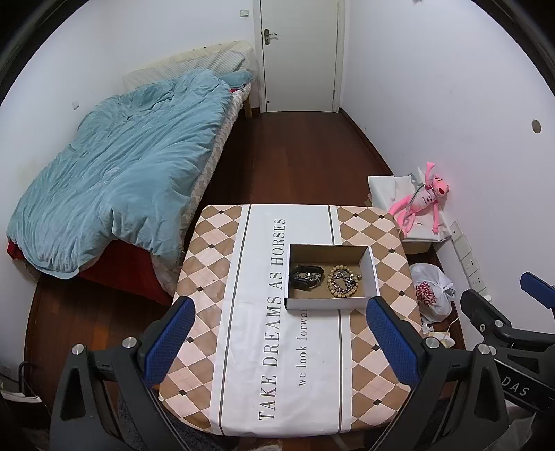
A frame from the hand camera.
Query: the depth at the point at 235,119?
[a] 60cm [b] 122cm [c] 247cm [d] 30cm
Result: [b]
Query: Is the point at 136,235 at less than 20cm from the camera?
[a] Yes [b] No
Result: [b]
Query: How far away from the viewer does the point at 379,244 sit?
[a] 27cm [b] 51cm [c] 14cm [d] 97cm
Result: [b]
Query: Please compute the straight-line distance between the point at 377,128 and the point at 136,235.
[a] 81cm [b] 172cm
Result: [b]
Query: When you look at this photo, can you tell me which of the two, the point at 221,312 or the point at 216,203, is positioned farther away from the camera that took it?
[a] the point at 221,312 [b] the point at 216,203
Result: [b]
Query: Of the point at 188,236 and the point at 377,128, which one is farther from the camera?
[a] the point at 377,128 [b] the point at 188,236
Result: [a]
